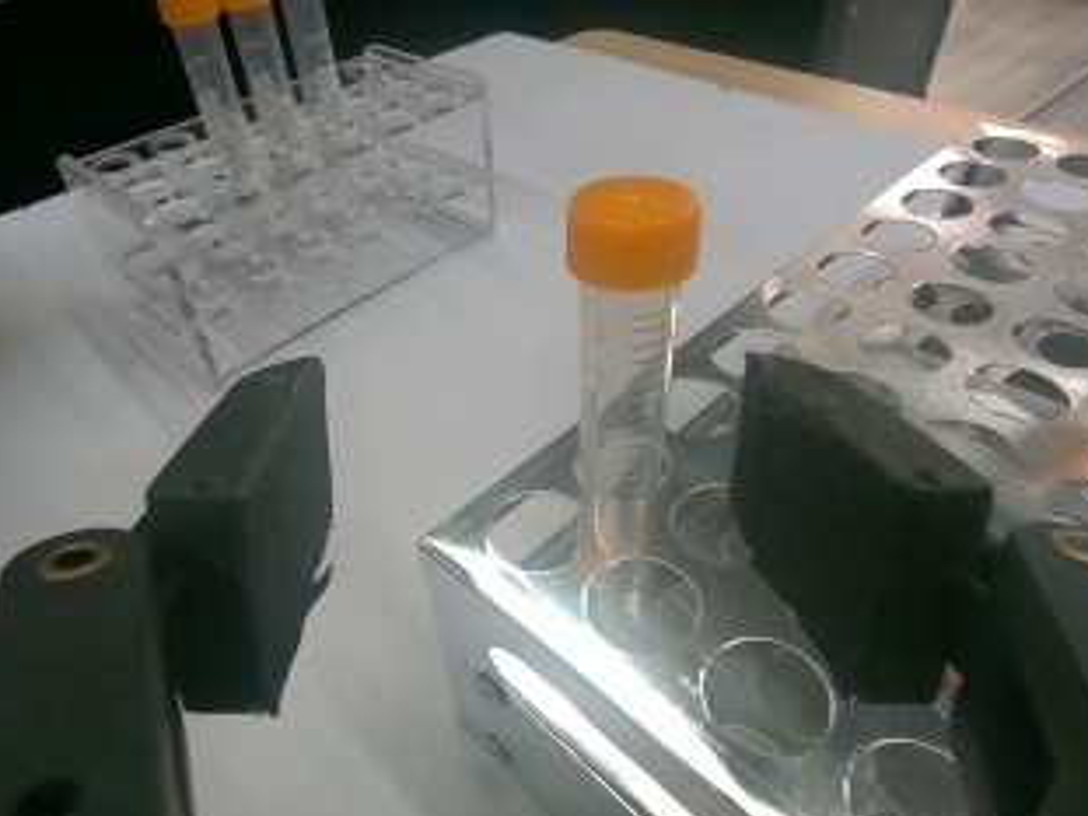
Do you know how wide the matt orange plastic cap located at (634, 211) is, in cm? My estimate is 2.0 cm.
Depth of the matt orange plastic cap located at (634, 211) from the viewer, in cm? The camera is 11.7 cm from the matt orange plastic cap located at (634, 211).
